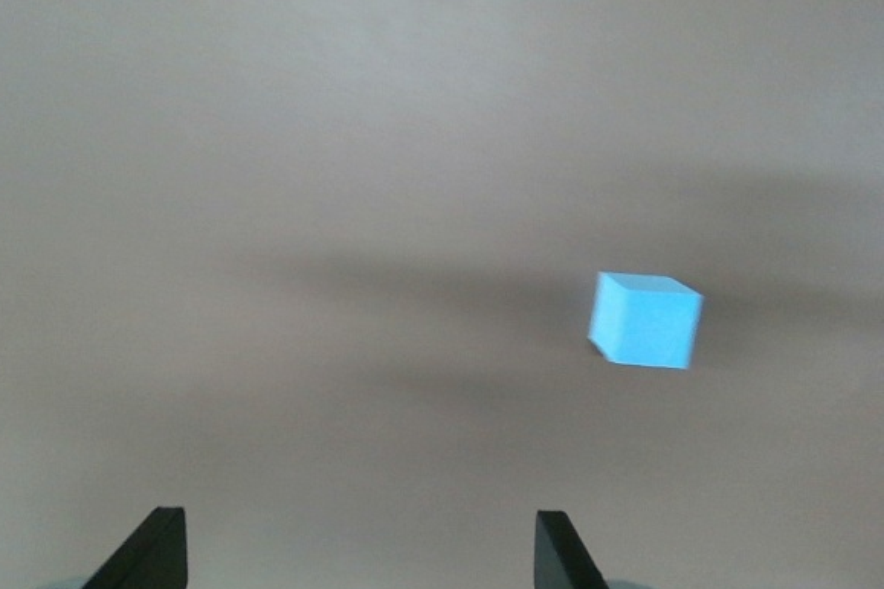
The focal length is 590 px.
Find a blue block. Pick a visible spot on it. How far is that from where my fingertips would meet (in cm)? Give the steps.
Where the fingertips would meet: pixel (363, 521), depth ≈ 16.4 cm
Blue block: pixel (645, 315), depth ≈ 43.5 cm
Ahead = object depth - fingertip depth = 43.5 - 16.4 = 27.1 cm
Right of the fingertips ≈ 19.1 cm
Down from the fingertips ≈ -5.0 cm
Straight-line distance = √(ahead² + right² + down²) = √(27.1² + 19.1² + (-5.0)²) = 33.5 cm
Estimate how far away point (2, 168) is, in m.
0.478
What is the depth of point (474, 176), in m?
0.474
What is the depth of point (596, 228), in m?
0.484
